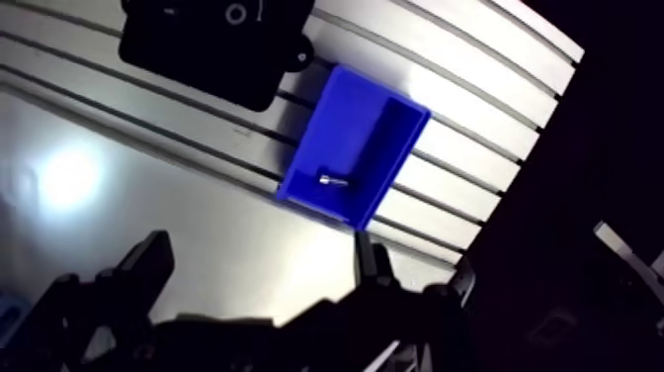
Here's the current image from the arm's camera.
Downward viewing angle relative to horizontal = 65°
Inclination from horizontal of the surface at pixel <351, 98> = 1°
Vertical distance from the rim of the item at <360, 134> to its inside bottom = 70 mm
